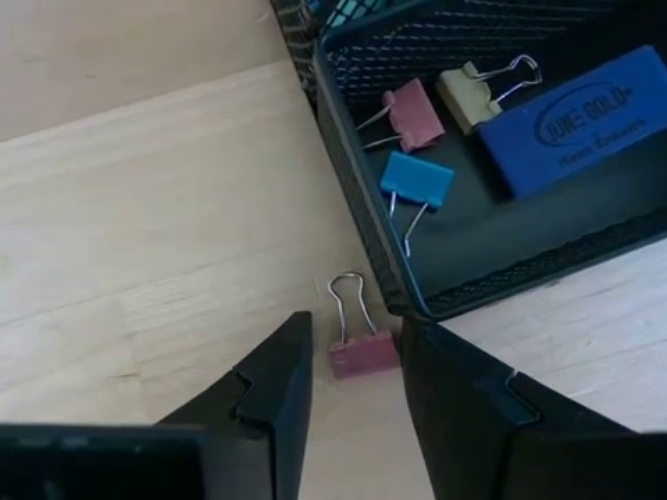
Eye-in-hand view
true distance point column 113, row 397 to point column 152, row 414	1.0 cm
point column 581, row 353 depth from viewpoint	10.0 cm
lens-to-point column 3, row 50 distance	10.7 cm
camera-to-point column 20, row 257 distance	10.5 cm
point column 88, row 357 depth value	10.3 cm
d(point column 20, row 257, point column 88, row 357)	3.0 cm
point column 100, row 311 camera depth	10.4 cm
